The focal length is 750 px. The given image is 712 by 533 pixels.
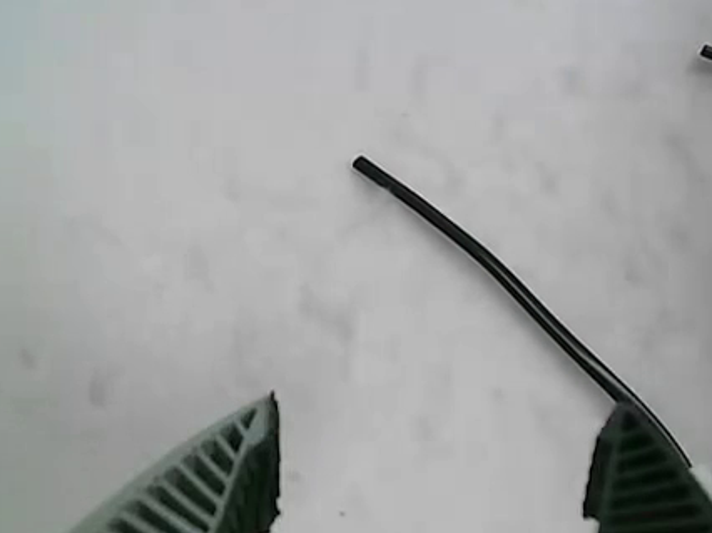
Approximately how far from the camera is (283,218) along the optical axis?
0.805 ft

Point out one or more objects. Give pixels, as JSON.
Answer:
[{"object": "black wire", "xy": [505, 283]}]

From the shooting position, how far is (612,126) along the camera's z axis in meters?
0.235

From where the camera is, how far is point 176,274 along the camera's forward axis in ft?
0.808

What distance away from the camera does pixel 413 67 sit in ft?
0.829

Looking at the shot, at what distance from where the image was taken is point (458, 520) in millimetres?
211

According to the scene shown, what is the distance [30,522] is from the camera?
23.1cm

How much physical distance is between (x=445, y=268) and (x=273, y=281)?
0.179 feet

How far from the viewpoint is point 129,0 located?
0.282 m

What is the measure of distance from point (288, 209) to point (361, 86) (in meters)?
0.049

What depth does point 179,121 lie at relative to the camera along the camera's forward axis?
0.863 ft

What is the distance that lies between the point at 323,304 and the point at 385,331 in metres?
0.021

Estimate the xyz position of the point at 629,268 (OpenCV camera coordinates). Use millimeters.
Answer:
(79, 1, 222)

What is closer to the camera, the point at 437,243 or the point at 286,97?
the point at 437,243

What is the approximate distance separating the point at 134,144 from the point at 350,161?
0.078 metres

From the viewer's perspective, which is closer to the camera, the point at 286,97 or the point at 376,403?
the point at 376,403

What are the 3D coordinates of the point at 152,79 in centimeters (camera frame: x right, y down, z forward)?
(-7.3, -6.7, 27.0)
